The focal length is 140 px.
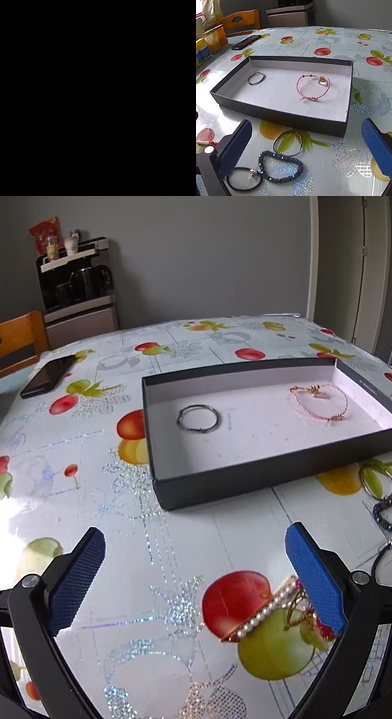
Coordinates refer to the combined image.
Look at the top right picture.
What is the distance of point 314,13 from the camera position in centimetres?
123.9

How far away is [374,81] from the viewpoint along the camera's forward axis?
273mm

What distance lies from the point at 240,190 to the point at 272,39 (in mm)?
578

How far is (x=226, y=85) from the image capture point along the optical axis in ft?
1.06

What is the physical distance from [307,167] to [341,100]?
0.14 meters

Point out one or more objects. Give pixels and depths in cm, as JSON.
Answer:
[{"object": "box", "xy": [282, 115], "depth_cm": 20.8}]

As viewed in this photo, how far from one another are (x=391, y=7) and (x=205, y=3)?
1.77 meters

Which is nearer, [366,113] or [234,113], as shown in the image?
[366,113]

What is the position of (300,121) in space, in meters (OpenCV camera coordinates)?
(0.010, 0.035, 0.202)

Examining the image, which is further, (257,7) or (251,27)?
(257,7)

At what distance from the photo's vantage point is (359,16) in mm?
1106

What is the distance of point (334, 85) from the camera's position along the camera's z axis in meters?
0.28

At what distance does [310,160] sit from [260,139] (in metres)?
0.09

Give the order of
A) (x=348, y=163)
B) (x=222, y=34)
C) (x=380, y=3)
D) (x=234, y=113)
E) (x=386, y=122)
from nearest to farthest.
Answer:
(x=348, y=163) < (x=386, y=122) < (x=234, y=113) < (x=222, y=34) < (x=380, y=3)

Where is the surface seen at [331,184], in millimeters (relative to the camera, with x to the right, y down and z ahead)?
(45, 117, 149)

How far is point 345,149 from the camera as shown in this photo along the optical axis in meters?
0.18

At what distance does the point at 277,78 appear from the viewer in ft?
1.10

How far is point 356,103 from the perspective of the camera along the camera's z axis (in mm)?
241
